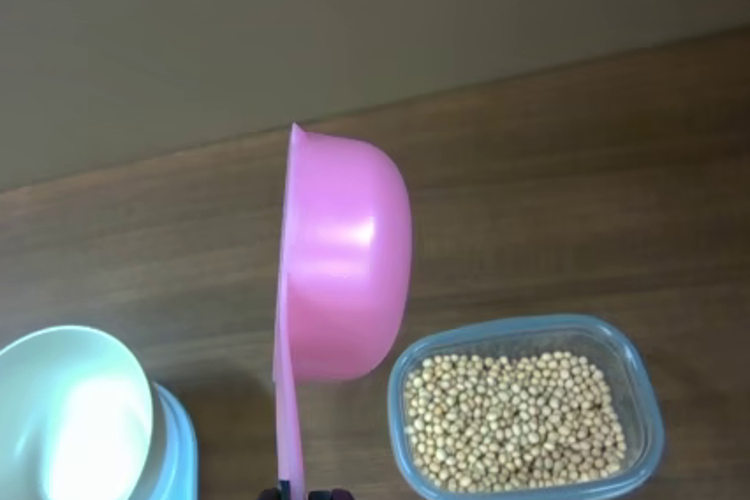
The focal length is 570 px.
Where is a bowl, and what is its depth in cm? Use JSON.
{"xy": [518, 337], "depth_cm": 38.5}
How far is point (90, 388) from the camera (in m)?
0.461
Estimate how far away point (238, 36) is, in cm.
50.7
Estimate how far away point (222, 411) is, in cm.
48.1
